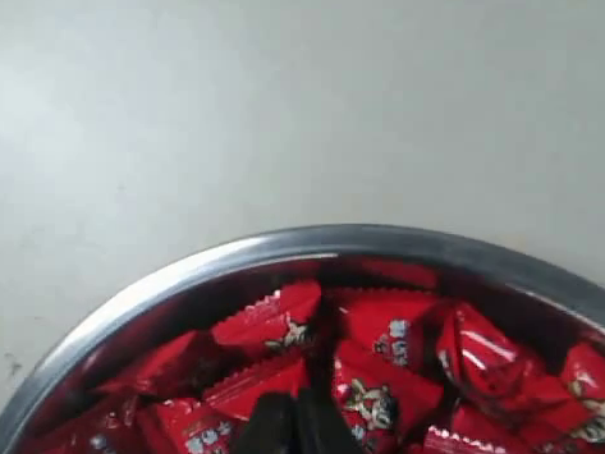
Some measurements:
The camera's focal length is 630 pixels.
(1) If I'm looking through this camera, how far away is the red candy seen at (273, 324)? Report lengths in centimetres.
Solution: 16.5 cm
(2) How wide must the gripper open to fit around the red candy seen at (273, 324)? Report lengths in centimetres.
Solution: 1.4 cm
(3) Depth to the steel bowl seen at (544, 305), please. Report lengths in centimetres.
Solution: 14.2 cm
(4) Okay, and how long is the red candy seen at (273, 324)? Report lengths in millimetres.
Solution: 28 mm
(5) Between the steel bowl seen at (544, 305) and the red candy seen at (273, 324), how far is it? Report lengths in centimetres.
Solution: 6.6 cm
